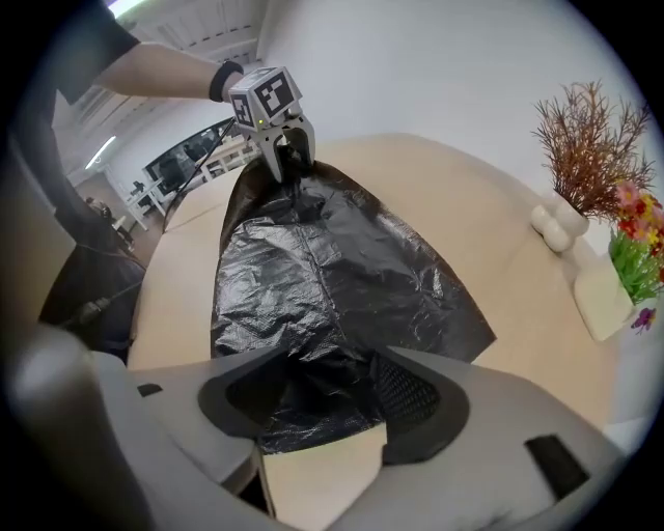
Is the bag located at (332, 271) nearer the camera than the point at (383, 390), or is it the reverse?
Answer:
the point at (383, 390)
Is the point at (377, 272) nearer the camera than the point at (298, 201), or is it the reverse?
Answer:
the point at (377, 272)
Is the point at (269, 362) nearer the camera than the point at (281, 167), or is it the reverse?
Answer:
the point at (269, 362)
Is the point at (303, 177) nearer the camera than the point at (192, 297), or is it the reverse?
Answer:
the point at (192, 297)
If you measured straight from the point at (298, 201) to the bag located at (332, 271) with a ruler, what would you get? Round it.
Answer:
about 10 centimetres
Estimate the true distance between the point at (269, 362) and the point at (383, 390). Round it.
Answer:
about 7 centimetres
